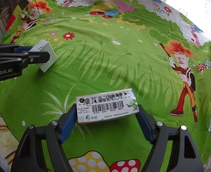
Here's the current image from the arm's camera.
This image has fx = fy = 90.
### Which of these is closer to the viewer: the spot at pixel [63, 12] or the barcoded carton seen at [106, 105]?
The barcoded carton seen at [106, 105]

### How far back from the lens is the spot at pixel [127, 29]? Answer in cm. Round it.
24 cm

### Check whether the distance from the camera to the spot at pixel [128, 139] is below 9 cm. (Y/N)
N

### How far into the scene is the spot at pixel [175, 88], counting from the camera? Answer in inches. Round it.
6 in

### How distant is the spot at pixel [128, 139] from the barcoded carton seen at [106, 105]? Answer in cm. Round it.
7 cm

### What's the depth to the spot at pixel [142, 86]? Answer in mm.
152 mm

